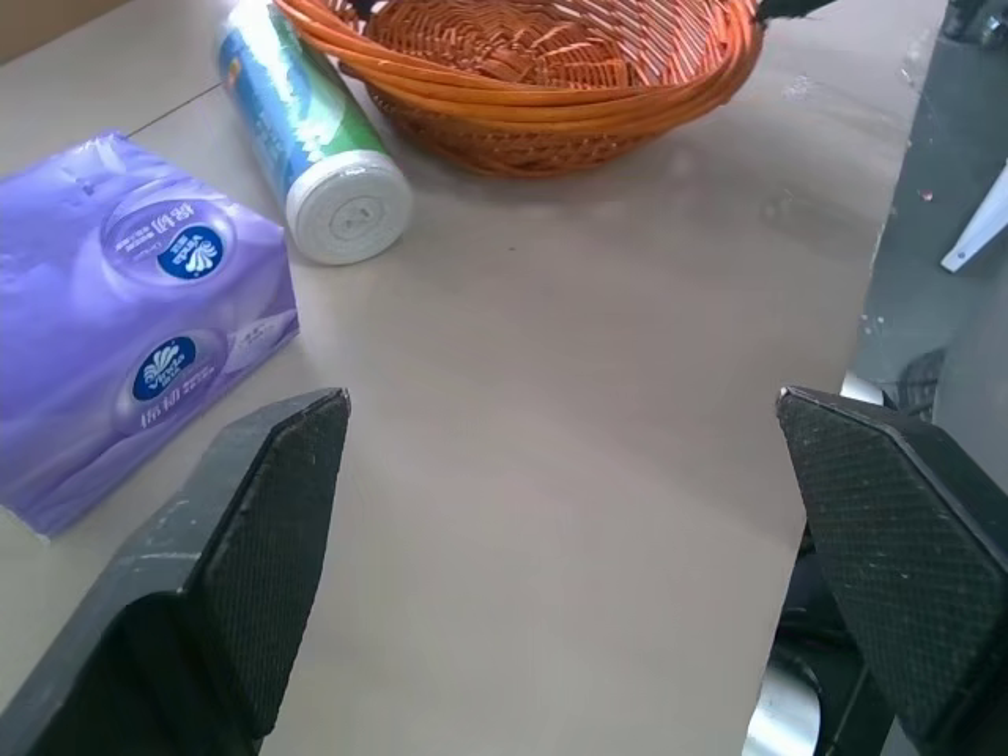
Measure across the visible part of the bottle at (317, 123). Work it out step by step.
Real span: about 5.2 cm
Endpoints: (256, 151), (358, 105)
Apparent span = sqrt((358 - 256)^2 + (151 - 105)^2) = 112 px
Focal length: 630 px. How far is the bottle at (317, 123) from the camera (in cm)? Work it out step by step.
Depth = focal length * real span / apparent span = 630 * 5.2 / 112 = 29.2 cm
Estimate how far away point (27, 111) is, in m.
0.327
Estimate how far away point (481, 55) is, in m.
0.396
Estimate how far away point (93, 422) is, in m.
0.191
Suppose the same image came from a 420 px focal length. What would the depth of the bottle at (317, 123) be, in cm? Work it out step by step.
Depth = focal length * real span / apparent span = 420 * 5.2 / 112 = 19.5 cm
